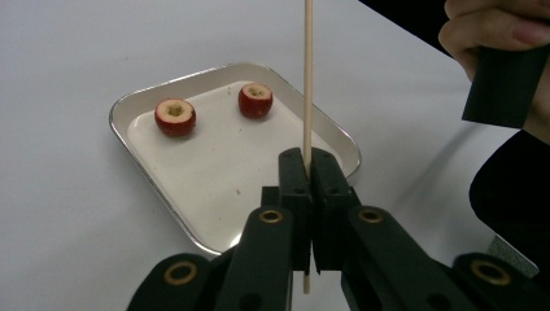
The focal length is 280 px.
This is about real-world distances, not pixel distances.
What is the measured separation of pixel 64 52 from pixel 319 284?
283 millimetres

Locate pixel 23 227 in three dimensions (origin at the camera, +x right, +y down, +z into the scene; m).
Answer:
(-0.137, 0.040, 0.153)

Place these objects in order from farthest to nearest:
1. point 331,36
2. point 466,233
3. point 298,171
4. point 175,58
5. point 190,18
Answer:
point 331,36 > point 190,18 > point 175,58 > point 466,233 > point 298,171

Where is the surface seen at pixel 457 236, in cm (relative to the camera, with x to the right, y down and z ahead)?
(14.4, 6.4, 21.8)

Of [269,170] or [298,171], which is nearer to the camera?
[298,171]

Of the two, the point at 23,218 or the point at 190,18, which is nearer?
the point at 23,218

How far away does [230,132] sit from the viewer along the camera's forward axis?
0.229 metres

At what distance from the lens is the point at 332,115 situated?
0.913ft

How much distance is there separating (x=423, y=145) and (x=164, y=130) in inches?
9.60

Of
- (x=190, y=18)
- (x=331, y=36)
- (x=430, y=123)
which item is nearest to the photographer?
(x=430, y=123)

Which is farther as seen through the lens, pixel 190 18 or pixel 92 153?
pixel 190 18

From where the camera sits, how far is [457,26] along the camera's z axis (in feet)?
0.418

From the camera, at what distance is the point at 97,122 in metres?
0.208

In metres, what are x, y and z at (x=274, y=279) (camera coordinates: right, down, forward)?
(0.000, 0.023, 0.052)

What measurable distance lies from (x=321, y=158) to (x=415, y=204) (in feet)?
0.548

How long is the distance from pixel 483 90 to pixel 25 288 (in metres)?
0.236

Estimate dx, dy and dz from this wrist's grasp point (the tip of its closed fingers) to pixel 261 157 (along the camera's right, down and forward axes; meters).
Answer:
(-0.020, -0.005, 0.108)

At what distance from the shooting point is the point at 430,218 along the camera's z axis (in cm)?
22.4

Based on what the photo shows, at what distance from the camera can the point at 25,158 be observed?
0.583ft

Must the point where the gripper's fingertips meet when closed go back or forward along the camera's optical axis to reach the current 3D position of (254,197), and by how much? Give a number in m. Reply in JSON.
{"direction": "forward", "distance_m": 0.083}

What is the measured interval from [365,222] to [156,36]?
0.990 ft

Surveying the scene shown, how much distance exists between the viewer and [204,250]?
15.1 centimetres

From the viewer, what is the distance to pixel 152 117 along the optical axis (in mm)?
220

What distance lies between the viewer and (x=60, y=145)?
0.189m

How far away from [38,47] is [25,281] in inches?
8.12

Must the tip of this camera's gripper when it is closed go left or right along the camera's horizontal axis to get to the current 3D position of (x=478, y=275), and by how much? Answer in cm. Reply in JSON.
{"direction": "right", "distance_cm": 3.0}

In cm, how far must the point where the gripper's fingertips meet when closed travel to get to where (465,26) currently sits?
9.9
